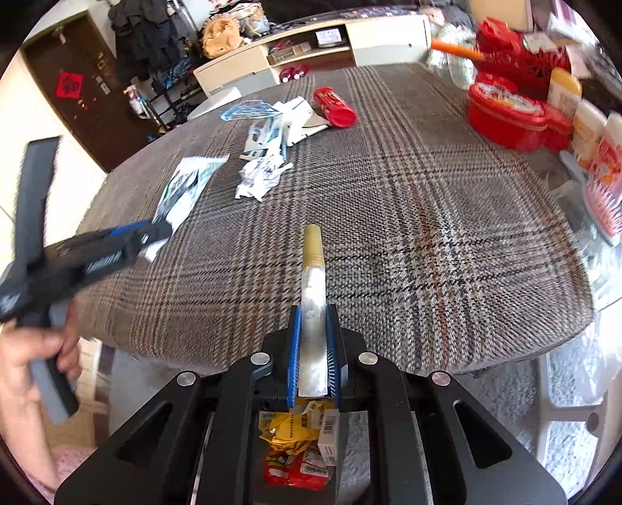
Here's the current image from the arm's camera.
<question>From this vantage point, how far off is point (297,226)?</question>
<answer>0.192 metres</answer>
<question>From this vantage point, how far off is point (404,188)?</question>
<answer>0.181 metres</answer>
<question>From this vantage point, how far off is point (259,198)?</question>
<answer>0.222 metres</answer>
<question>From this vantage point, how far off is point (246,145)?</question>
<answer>0.259 metres</answer>
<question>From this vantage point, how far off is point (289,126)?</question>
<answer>0.241 metres</answer>
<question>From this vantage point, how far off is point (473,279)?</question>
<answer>0.128 metres</answer>
